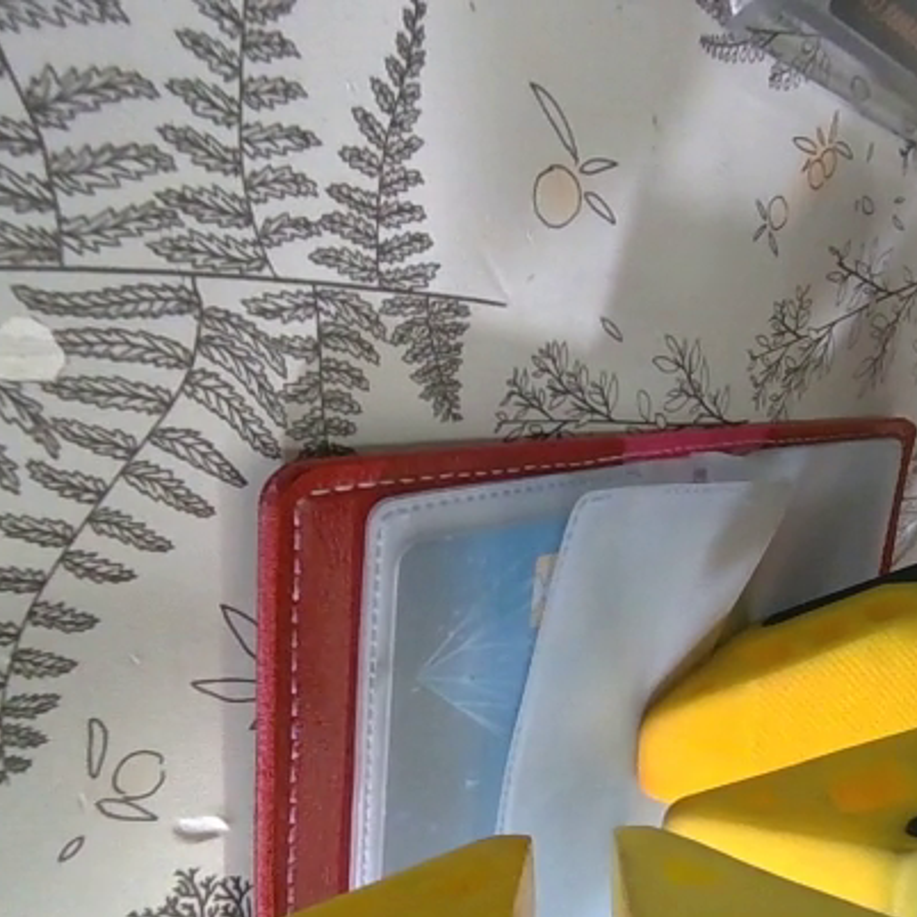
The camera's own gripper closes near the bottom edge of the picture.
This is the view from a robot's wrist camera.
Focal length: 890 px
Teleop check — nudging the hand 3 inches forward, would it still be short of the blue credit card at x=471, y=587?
no
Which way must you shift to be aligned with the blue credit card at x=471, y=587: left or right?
left
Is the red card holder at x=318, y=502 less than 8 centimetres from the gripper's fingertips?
yes
